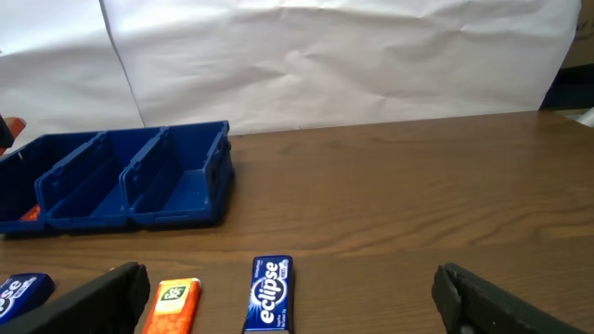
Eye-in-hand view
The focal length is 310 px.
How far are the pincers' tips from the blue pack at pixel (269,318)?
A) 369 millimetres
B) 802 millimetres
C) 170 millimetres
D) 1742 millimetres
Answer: C
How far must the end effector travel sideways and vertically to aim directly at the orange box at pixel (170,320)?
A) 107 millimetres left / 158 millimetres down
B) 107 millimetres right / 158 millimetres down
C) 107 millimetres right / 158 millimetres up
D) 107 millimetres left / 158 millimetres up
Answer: A
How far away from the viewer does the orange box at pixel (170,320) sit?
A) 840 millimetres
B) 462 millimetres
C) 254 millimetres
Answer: C
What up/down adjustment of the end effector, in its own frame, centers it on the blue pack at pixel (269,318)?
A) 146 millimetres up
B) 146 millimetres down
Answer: B
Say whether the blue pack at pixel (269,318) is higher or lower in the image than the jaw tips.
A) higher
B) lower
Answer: B
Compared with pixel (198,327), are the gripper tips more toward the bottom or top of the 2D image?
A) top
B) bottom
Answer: A
